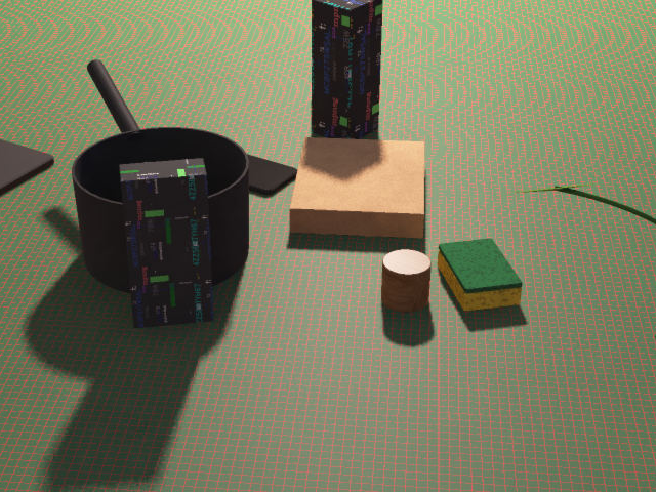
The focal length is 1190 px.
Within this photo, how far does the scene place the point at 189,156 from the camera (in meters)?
1.439

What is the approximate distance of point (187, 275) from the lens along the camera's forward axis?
123.9cm

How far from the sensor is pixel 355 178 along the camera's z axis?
58.65 inches

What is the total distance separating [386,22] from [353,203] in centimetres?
72.7

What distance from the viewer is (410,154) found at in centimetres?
155.1

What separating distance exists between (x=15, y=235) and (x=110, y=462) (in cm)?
44.7

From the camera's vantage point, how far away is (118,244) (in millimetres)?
1289

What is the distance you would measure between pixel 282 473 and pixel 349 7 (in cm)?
71.5

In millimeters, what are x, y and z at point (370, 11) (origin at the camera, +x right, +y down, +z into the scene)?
(57, -312, 1585)

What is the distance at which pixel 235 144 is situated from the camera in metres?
1.387

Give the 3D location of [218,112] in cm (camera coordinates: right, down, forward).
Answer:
(-16.0, -19.7, 174.2)

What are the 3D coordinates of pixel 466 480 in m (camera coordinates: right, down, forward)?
(0.124, 0.209, 1.063)

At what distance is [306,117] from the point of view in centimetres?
172.8

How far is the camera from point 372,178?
1.490 metres

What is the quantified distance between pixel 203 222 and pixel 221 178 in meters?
0.228

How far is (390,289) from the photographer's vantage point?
4.218 ft
